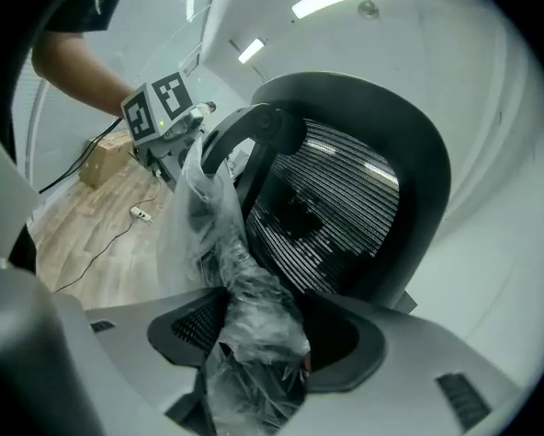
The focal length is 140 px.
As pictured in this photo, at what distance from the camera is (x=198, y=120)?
0.168 meters

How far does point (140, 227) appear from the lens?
108.8cm

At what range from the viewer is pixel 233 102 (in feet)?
11.657

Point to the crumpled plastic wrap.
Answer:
(240, 293)

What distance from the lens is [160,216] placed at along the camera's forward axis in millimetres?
1415
